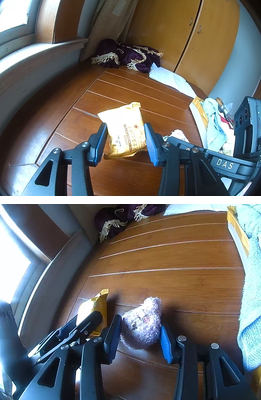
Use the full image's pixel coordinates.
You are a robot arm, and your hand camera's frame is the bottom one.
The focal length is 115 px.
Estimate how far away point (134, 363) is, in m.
0.111
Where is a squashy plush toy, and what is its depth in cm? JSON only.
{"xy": [142, 323], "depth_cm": 9.8}
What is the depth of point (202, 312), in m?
0.108
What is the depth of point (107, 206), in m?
0.363
